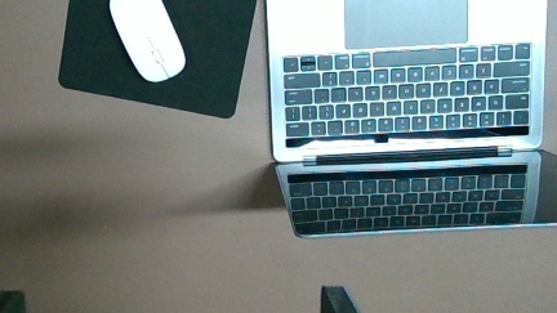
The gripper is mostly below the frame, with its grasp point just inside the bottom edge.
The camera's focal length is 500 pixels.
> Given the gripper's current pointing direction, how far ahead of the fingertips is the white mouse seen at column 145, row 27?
~38.7 cm
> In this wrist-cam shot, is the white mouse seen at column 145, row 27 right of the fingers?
no
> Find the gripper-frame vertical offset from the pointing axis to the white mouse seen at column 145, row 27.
up: 11.9 cm
